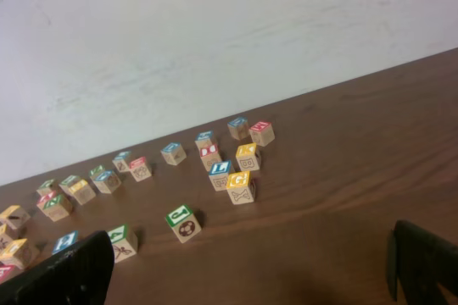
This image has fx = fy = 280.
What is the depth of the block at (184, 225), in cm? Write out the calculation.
True size: about 3.9 cm
Edges: (175, 210), (192, 236)
Size in the image = sqrt((192 - 175)^2 + (236 - 210)^2) = 31 px
Distance from the camera = focal length * true size / size in the image = 280 * 3.9 / 31 = 35.2 cm
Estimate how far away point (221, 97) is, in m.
0.60
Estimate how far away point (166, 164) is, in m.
0.52
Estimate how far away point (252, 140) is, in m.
0.49
